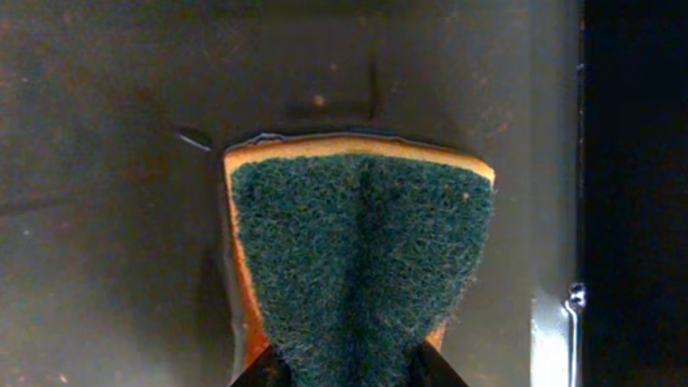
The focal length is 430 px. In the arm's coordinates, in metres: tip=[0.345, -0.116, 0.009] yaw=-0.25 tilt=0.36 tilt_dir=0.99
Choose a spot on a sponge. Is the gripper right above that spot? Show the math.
Sponge: pixel (360, 263)
Where the gripper would land: (346, 361)
Offset right in the image ≈ 0.002 m
Offset up in the image ≈ 0.024 m
Image right, in the arm's axes = (cos(yaw), sin(yaw)) = (cos(-0.25), sin(-0.25)) = (0.969, -0.247)
Image up, in the arm's axes = (-sin(yaw), cos(yaw)) = (0.247, 0.969)
Move = offset right * image right + offset up * image up = 0.002 * (0.969, -0.247) + 0.024 * (0.247, 0.969) = (0.008, 0.023) m
Goal = tip + move = (0.345, -0.116) + (0.008, 0.023) = (0.353, -0.093) m
Distance to move = sqrt(0.008^2 + 0.023^2) = 0.024 m
Lined up (within 0.02 m)? 0.024 >= 0.02, so no
